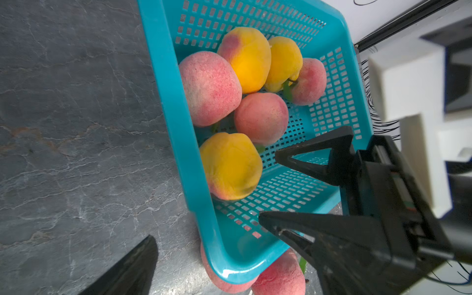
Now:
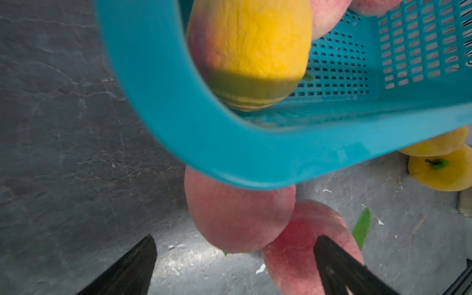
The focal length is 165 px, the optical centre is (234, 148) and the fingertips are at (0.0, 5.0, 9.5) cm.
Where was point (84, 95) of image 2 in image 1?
[136, 214]
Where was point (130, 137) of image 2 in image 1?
[164, 231]
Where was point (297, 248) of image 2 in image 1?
[268, 280]
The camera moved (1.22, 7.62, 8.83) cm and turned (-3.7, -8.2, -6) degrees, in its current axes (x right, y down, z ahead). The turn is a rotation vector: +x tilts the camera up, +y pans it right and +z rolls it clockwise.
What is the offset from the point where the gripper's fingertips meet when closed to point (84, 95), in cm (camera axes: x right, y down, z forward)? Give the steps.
Same point in image 1: (136, 214)
Lens distortion: small, but non-square pixels can throw off triangulation
Estimated depth ≈ 10.6 cm
Right of the camera ≈ -9.7 cm
Down from the camera ≈ -3.2 cm
Offset = (right, down, depth) - fingertips = (-9.7, -3.2, 10.6) - (0.0, 5.0, 9.5) = (-9.7, -8.2, 1.1) cm
Between the fingers? no
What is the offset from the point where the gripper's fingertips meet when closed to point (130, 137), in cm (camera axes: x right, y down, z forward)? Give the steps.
Same point in image 1: (164, 231)
Lens distortion: small, but non-square pixels can throw off triangulation
Estimated depth ≈ 11.6 cm
Right of the camera = (x - centre x) × depth / focal length = (130 - 234) × 11.6 / 165 = -7.3 cm
Down from the camera = (y - centre y) × depth / focal length = (137 - 148) × 11.6 / 165 = -0.8 cm
Offset = (right, down, depth) - fingertips = (-7.3, -0.8, 11.6) - (0.0, 5.0, 9.5) = (-7.3, -5.8, 2.1) cm
Between the fingers? no
